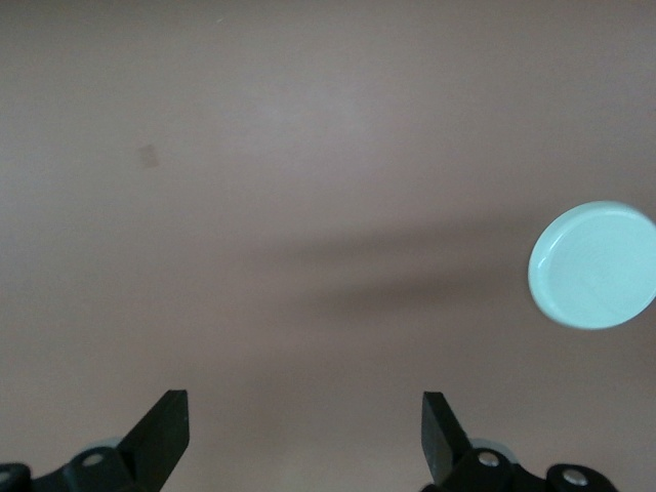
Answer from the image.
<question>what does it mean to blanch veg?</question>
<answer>boil briefly, then chill in ice water</answer>
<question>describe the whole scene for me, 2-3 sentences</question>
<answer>A mostly empty, plain greyish-beige surface with soft dark shadows or reflections across the middle. A round pale turquoise plate-like disc is at the right, partly reaching the edge of the frame. Two black gripper fingers with visible screws come in from the bottom.</answer>
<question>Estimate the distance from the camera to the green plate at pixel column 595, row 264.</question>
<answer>52.4cm</answer>
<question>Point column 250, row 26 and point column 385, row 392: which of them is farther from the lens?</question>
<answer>point column 385, row 392</answer>
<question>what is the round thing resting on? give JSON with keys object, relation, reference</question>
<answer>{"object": "pale turquoise disc", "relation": "on", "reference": "plain greyish-beige surface"}</answer>
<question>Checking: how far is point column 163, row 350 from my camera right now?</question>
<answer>59.5cm</answer>
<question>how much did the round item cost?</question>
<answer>can't tell from the photo</answer>
